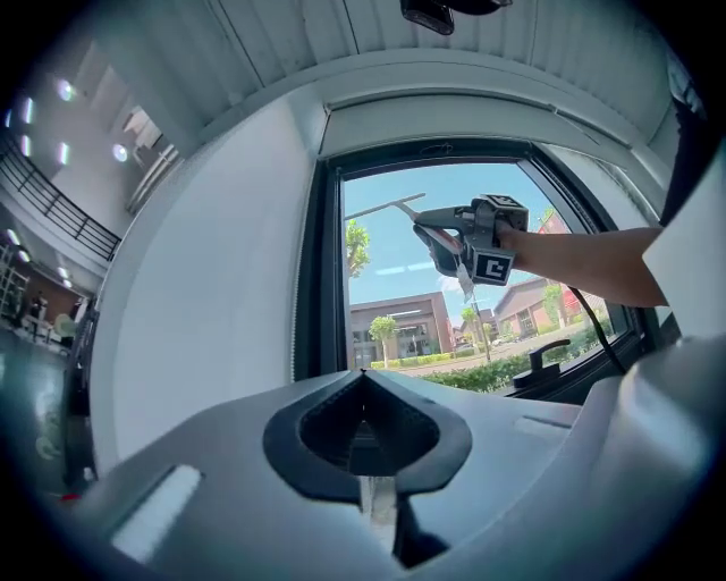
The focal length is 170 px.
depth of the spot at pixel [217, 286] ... 15 centimeters
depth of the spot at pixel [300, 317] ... 28 centimeters
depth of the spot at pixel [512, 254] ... 17 centimeters
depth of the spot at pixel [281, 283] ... 27 centimeters
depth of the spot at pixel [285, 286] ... 28 centimeters
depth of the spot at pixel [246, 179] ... 20 centimeters
